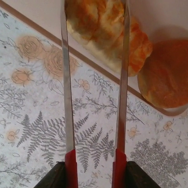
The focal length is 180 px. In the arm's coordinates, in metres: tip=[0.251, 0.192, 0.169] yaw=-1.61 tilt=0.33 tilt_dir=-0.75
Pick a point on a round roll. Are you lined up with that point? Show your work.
Round roll: pixel (173, 73)
Going straight down, the gripper lands at: (69, 110)
Error right in the picture ≈ 0.124 m
Error up in the picture ≈ 0.049 m
Picture right, in the arm's axes = (cos(yaw), sin(yaw)) = (cos(-1.61), sin(-1.61)) = (-0.039, -0.999)
Picture up, in the arm's axes = (-sin(yaw), cos(yaw)) = (0.999, -0.039)
Move = error right · picture right + error up · picture up = 0.124 · (-0.039, -0.999) + 0.049 · (0.999, -0.039) = (0.044, -0.126) m
Goal = tip + move = (0.251, 0.192) + (0.044, -0.126) = (0.295, 0.066) m
Distance to move = √(0.044² + (-0.126)²) = 0.133 m
Lined up (within 0.02 m)? 0.133 ≥ 0.02, so no
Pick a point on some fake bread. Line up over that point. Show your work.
Fake bread: pixel (95, 22)
Going straight down, the gripper lands at: (69, 110)
Error right in the picture ≈ 0.027 m
Error up in the picture ≈ 0.101 m
Picture right, in the arm's axes = (cos(yaw), sin(yaw)) = (cos(-1.61), sin(-1.61)) = (-0.039, -0.999)
Picture up, in the arm's axes = (-sin(yaw), cos(yaw)) = (0.999, -0.039)
Move = error right · picture right + error up · picture up = 0.027 · (-0.039, -0.999) + 0.101 · (0.999, -0.039) = (0.100, -0.031) m
Goal = tip + move = (0.251, 0.192) + (0.100, -0.031) = (0.351, 0.161) m
Distance to move = √(0.100² + (-0.031)²) = 0.105 m
Lined up before the move (within 0.02 m)? 0.105 ≥ 0.02, so no
